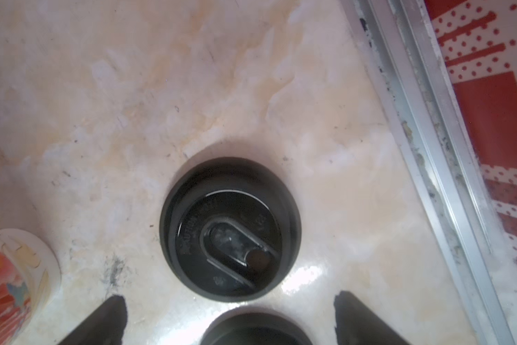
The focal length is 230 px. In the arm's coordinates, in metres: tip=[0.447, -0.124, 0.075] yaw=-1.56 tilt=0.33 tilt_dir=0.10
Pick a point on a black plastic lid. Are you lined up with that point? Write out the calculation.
Black plastic lid: at (230, 225)
Spot straight below the gripper: (231, 260)
Gap right in the image ≈ 0.000 m
Gap up in the image ≈ 0.022 m
Image right, in the arm's axes = (cos(yaw), sin(yaw)) = (cos(-1.56), sin(-1.56)) = (0.011, -1.000)
Image up, in the arm's axes = (-sin(yaw), cos(yaw)) = (1.000, 0.011)
Move = gap right × image right + gap up × image up = 0.000 × (0.011, -1.000) + 0.022 × (1.000, 0.011) = (0.022, 0.000) m
Target = tip + move = (0.447, -0.124) + (0.022, 0.000) = (0.469, -0.124) m
Distance to move = √(0.022² + 0.000²) = 0.022 m
Lined up (within 0.02 m)? 0.022 ≥ 0.02, so no
